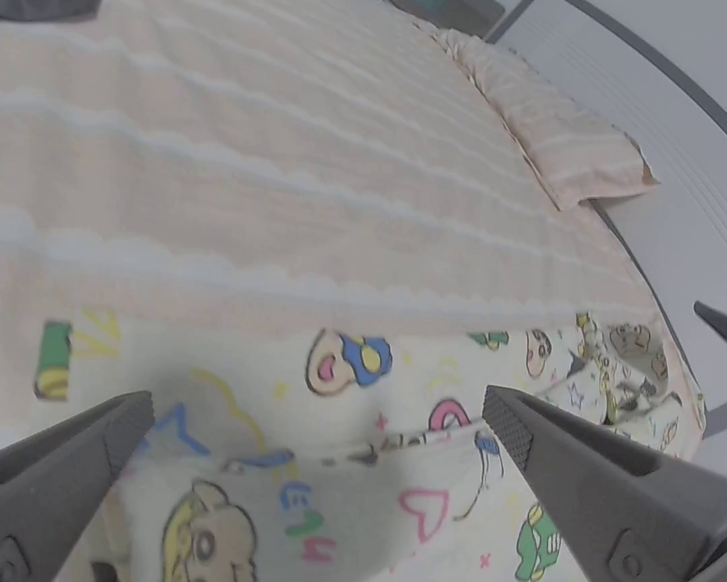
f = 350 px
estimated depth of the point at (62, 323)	3.7 in
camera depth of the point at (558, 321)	13.6 in
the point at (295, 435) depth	5.2 in
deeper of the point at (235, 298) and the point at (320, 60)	the point at (320, 60)
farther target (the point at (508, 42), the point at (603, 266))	the point at (508, 42)
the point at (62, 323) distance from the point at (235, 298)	2.7 in
